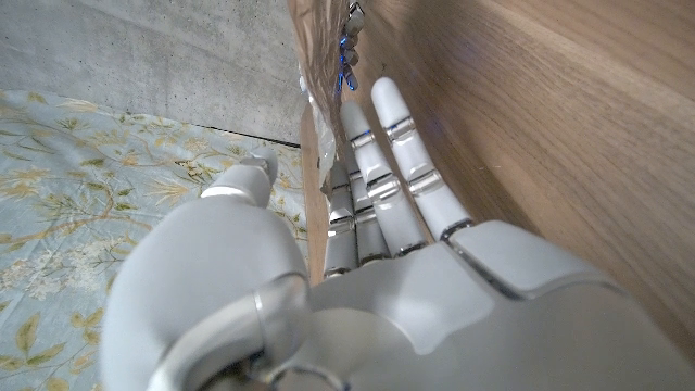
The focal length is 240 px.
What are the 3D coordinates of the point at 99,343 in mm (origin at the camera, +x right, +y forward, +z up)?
(-372, 369, -200)

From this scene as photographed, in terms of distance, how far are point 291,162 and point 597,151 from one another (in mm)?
885

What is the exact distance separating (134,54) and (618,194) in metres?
1.20

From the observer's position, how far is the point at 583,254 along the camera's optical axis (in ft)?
0.60

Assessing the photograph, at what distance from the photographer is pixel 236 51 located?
0.86 m

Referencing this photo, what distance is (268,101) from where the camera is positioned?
1005 mm

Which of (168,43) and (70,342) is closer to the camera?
(70,342)

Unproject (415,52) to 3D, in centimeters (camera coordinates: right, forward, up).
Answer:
(12.2, 40.4, 22.9)

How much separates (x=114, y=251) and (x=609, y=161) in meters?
0.72

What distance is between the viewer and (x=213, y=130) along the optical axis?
912 millimetres

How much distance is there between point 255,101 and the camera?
99.5cm

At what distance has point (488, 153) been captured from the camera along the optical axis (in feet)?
0.86

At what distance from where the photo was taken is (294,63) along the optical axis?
921mm

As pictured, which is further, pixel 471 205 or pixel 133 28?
pixel 133 28

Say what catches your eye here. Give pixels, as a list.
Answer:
- foil (315, 43)

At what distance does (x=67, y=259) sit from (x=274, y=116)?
0.78 m

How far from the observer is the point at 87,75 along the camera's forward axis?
0.84 metres

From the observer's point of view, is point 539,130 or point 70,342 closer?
point 539,130
